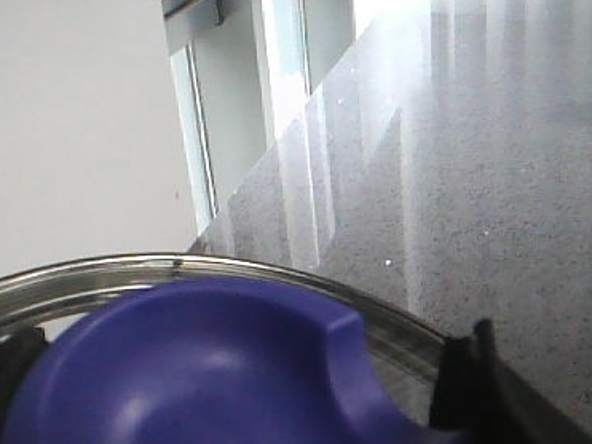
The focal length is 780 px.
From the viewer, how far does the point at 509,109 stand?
112.2 cm

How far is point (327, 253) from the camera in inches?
31.99

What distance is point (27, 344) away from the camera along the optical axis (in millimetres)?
103

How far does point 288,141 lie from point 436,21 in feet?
2.219

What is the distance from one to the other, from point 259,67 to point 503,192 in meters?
0.975

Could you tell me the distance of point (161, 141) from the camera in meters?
0.771

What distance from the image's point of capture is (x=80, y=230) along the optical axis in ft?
2.071

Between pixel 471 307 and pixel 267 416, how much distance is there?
25.09 inches

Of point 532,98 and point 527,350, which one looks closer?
point 527,350

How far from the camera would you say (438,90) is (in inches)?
48.23

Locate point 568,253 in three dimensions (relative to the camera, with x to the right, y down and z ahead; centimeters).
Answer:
(26.1, 2.9, 78.0)

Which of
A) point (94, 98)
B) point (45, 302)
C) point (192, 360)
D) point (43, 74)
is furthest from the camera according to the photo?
point (94, 98)

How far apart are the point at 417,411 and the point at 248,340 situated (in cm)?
10.6

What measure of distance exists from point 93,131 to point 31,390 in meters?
0.578

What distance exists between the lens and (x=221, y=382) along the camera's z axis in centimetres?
10.2

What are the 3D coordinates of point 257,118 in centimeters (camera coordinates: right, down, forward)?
(-8.9, -24.1, 182.6)

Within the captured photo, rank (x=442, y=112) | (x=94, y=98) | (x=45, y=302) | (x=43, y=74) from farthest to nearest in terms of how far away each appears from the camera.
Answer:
1. (x=442, y=112)
2. (x=94, y=98)
3. (x=43, y=74)
4. (x=45, y=302)

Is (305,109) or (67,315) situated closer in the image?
(67,315)

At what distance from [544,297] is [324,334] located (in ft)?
2.149

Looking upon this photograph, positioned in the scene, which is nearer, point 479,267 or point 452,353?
point 452,353

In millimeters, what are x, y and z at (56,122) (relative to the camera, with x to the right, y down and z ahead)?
(-184, -76, 591)

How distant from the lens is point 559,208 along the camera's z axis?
0.855 meters

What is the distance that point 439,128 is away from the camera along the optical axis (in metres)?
1.077
